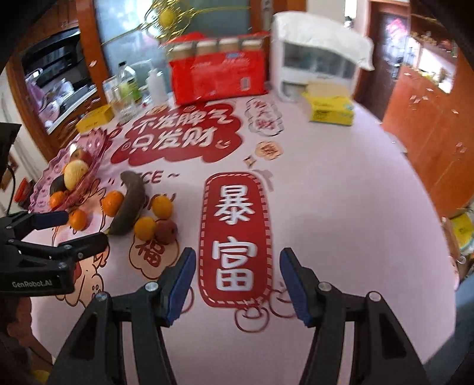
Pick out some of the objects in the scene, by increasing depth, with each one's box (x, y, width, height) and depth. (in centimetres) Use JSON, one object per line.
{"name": "orange fruit", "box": [134, 217, 22, 24], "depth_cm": 21.7}
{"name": "orange fruit", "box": [101, 190, 23, 27], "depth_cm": 23.6}
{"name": "orange fruit", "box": [152, 195, 21, 24], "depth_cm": 24.0}
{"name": "yellow box", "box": [303, 92, 51, 34], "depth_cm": 36.2}
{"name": "yellow tissue pack", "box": [302, 80, 52, 46], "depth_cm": 37.1}
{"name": "red plastic package", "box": [169, 49, 98, 56], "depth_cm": 42.1}
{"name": "clear plastic bottle", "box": [118, 61, 24, 42], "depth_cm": 45.4}
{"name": "clear plastic bottle", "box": [147, 69, 21, 38], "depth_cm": 45.8}

